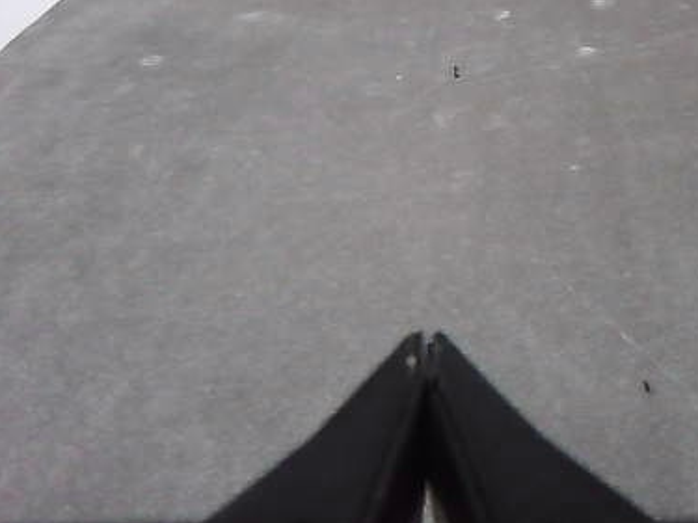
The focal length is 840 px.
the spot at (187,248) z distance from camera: 0.39 m
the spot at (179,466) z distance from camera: 0.29 m
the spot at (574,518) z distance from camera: 0.08 m
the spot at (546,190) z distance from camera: 0.37 m
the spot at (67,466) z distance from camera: 0.30 m
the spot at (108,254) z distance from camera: 0.39 m
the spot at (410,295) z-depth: 0.33 m
